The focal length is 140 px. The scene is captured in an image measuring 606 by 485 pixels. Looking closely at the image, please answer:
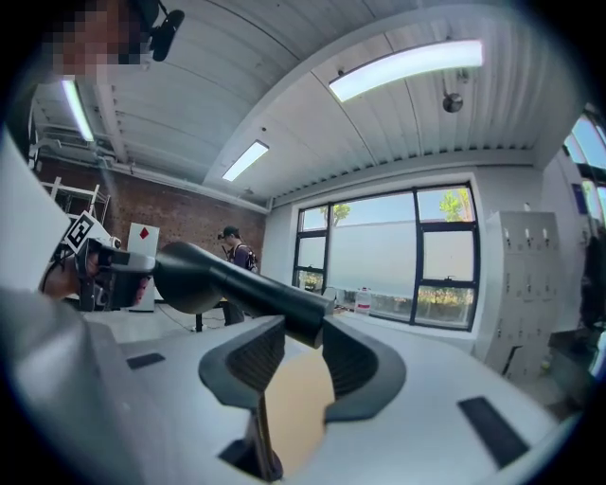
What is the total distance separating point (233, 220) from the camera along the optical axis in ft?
11.222

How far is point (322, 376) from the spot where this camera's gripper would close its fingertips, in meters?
0.627

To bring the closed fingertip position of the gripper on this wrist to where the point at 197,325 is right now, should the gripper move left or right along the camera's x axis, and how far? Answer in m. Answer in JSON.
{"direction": "left", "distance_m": 1.317}

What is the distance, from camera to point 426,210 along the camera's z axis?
1814 millimetres

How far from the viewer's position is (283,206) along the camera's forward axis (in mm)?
3708

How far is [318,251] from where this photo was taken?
312.7 cm

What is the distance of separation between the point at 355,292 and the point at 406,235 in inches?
51.76

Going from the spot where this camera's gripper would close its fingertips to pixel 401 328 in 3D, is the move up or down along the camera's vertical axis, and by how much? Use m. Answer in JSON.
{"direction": "down", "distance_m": 1.142}

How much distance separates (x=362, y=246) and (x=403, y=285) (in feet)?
3.181

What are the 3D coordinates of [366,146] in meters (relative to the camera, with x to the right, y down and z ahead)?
(0.885, -1.419, 1.697)

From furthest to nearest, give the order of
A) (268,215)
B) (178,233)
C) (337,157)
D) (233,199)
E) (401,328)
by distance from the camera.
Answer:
(268,215) > (233,199) > (178,233) > (337,157) > (401,328)

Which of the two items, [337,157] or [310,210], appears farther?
[310,210]

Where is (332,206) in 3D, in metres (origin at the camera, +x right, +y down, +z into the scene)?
(0.611, -0.868, 3.014)

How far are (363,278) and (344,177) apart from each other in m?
1.879

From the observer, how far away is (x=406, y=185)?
1.949 metres

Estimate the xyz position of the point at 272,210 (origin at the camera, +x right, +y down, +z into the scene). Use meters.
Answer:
(-0.953, -1.019, 4.021)

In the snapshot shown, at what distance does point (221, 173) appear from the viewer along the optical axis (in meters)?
2.617

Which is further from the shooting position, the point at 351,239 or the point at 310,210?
the point at 310,210

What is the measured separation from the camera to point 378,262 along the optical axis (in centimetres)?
225.7

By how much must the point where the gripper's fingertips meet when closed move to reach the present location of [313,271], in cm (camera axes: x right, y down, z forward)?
(20.6, 51.6, 299.8)

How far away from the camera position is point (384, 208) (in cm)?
230.0

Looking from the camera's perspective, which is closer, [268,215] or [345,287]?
[345,287]

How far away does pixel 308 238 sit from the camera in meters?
3.375

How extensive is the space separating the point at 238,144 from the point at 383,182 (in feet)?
7.910

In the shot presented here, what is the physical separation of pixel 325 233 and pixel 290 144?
6.072ft

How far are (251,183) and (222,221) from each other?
3.819 ft

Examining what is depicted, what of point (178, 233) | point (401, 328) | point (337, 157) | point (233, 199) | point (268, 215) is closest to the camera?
point (401, 328)
